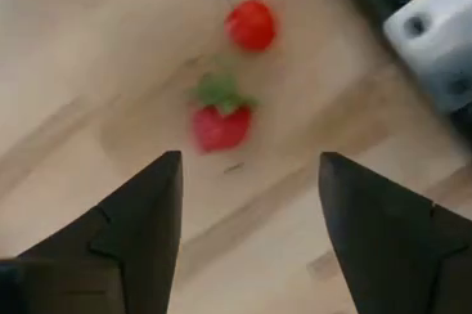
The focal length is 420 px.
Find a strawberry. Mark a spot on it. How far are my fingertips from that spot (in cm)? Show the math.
Where the fingertips would meet: at (262, 170), depth ≈ 10.9 cm
Strawberry: at (221, 119), depth ≈ 20.8 cm
Ahead = object depth − fingertip depth = 20.8 − 10.9 = 9.9 cm
Right of the fingertips ≈ -1.0 cm
Down from the fingertips ≈ -0.8 cm
Distance = √(ahead² + right² + down²) = √(9.9² + (-1.0)² + (-0.8)²) = 10.0 cm
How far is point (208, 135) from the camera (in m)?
0.209
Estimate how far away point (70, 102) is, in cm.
23.5
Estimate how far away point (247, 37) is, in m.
0.209
